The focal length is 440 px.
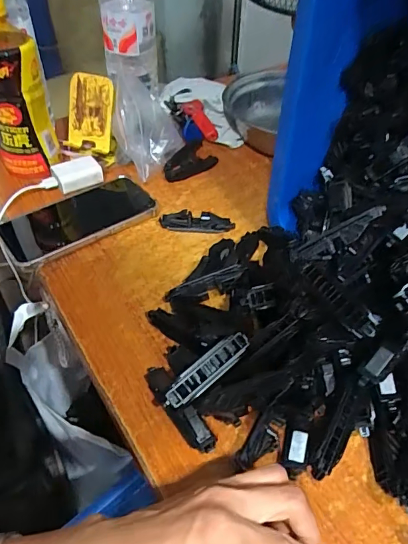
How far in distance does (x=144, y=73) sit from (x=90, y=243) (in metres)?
0.287

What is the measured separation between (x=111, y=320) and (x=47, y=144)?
10.69 inches

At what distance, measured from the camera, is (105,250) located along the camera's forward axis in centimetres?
46.0

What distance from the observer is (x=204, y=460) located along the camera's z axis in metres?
0.307

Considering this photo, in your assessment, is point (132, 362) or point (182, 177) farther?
point (182, 177)

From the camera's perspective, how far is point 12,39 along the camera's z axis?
484 mm

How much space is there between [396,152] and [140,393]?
0.298m

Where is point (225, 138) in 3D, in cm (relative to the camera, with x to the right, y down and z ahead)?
(3.0, -18.4, 61.1)

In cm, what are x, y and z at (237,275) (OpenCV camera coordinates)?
(3.0, 0.4, 40.4)

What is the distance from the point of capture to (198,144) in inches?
24.07

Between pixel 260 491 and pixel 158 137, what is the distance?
1.344 feet

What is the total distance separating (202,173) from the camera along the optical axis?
566 millimetres

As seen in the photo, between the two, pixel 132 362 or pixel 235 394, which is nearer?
pixel 235 394

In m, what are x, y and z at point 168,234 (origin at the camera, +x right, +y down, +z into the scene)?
(-0.040, -0.040, 0.478)

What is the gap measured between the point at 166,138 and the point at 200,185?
7.0cm

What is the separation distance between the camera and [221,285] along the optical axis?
1.307 ft

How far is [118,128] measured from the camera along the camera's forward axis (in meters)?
0.518

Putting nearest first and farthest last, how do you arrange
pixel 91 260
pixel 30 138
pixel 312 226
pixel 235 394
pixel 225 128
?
pixel 235 394 < pixel 312 226 < pixel 91 260 < pixel 30 138 < pixel 225 128

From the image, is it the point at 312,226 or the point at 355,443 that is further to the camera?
the point at 312,226

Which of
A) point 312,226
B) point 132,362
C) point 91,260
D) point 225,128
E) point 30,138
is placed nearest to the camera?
point 132,362

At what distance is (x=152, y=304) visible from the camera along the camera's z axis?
16.16 inches

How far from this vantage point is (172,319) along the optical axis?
372 millimetres

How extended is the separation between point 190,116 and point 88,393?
550 millimetres
